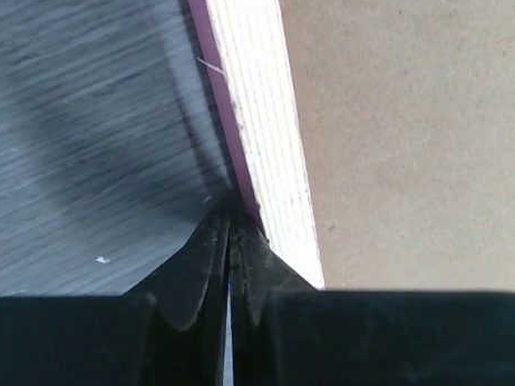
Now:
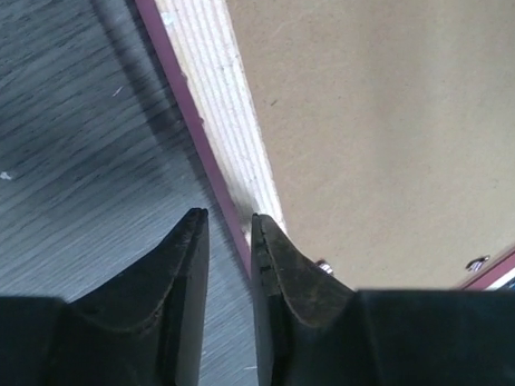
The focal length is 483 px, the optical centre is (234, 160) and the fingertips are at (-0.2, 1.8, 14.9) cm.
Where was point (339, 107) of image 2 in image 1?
[401, 244]
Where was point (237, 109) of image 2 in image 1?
[301, 233]
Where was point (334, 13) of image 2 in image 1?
[406, 165]
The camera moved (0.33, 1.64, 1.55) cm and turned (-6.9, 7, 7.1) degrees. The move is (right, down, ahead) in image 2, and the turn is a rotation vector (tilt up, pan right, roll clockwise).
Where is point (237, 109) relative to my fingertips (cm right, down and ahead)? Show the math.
In image 1: (301, 233)
Lens distortion: small
Without the rotation = (301, 233) rotated by (6.9, -7, -7.1) degrees = (246, 169)
Shift in y = 169 - 109 = 60 px
Pixels from centre = 169 - 160 = 9 px
Depth = (focal length * move down - pixels from centre * move ahead) / shift = (483 * 1.64 - 9 * 1.55) / 60 = (792.12 - 13.95) / 60 = 778.17 / 60 = 13.0 cm
Right of the camera = (x - centre x) * depth / focal length = (237 - 234) * 13.0 / 483 = 0.1 cm
Down from the camera = (y - centre y) * depth / focal length = (109 - 160) * 13.0 / 483 = -1.4 cm
From the fingertips = (right, down, depth) - fingertips = (0.1, -1.4, 13.0) - (-0.2, 1.8, 14.9) = (0.3, -3.2, -1.9) cm
Between the fingers? no
